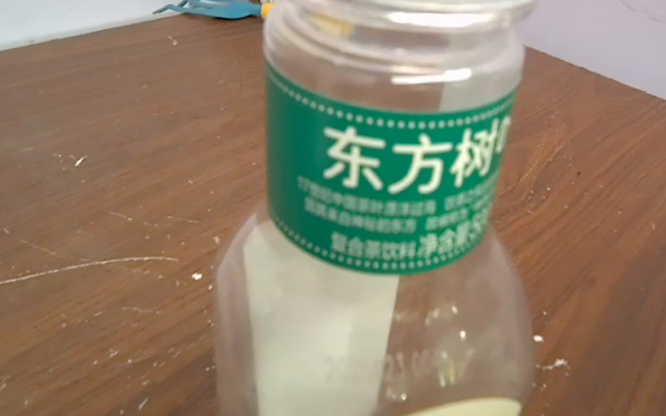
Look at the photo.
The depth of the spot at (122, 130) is 40 centimetres.
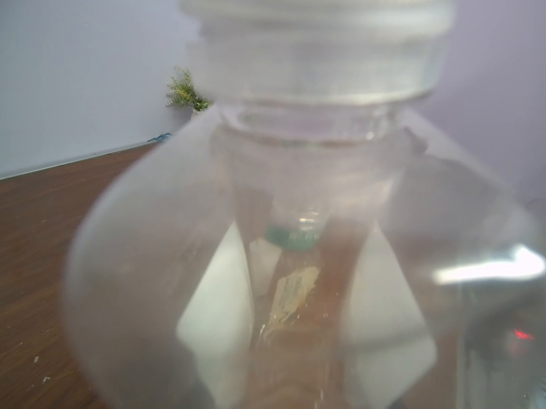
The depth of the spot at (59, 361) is 21 centimetres.
